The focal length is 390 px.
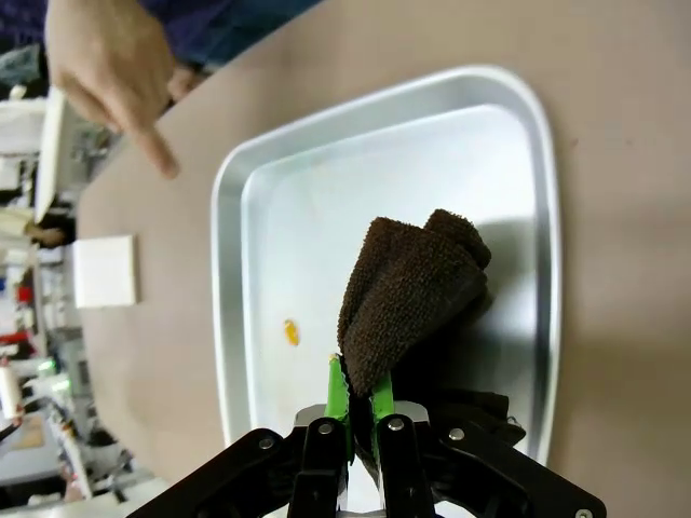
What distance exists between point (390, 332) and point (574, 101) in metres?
0.170

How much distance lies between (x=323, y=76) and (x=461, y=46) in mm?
124

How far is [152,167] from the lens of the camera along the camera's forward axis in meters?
0.523

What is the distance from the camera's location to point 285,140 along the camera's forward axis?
1.010 ft

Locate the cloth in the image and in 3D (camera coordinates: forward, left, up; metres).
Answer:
(416, 285), at (0.120, -0.022, -0.006)

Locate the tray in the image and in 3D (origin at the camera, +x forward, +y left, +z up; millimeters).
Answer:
[226, 217], at (363, 113, 47)

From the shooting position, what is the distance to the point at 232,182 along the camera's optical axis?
361 mm

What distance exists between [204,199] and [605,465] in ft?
1.444

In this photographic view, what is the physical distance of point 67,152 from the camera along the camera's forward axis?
142.4cm

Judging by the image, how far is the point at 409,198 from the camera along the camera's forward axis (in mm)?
254

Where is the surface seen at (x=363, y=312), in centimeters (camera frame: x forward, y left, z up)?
(12.5, -0.6, -1.4)

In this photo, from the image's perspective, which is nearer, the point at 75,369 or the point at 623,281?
the point at 623,281

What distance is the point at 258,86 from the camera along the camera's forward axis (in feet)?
1.172

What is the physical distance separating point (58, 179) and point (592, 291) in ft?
6.093

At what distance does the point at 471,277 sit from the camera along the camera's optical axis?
0.416ft

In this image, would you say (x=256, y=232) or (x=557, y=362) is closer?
(x=557, y=362)

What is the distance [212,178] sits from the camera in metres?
0.411

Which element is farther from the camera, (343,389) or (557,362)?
(557,362)

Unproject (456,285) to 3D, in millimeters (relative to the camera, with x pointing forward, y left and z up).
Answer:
(124, -36, -6)
